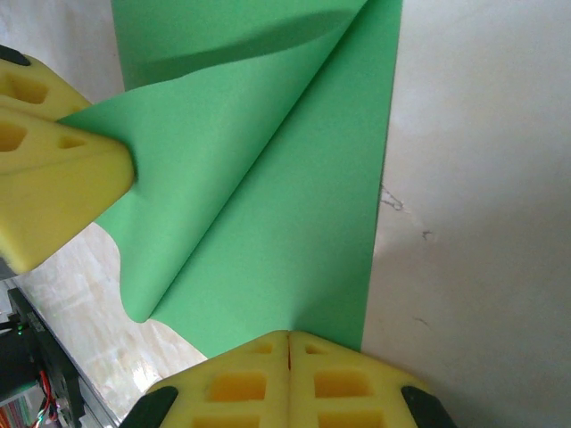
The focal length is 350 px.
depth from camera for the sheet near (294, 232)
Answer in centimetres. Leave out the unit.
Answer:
8.3
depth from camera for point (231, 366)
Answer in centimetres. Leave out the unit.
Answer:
7.2
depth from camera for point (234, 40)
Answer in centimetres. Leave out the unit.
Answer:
8.2
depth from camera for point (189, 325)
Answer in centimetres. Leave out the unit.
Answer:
12.9
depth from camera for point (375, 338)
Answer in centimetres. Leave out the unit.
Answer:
7.6
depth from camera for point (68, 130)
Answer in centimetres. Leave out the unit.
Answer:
8.7
